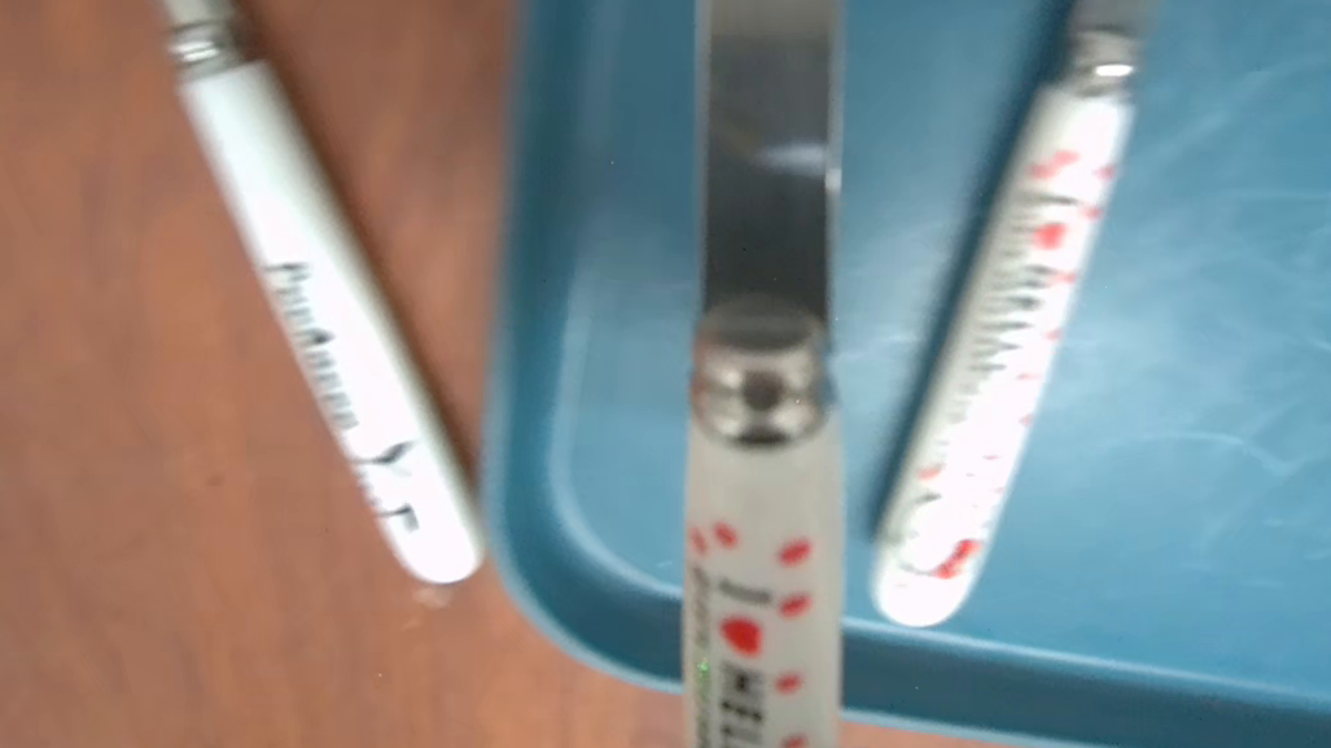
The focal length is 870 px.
I'm about to grab the white handle at (271, 179). How wide is it?
Answer: 1.4 cm
Before I go further, how long is the white handle at (271, 179)?
[1] 7.7 cm [2] 4.1 cm
Answer: [1] 7.7 cm
Estimate depth: the white handle at (271, 179).
[1] 6.8 cm [2] 11.1 cm [3] 18.3 cm [4] 4.2 cm
Answer: [2] 11.1 cm
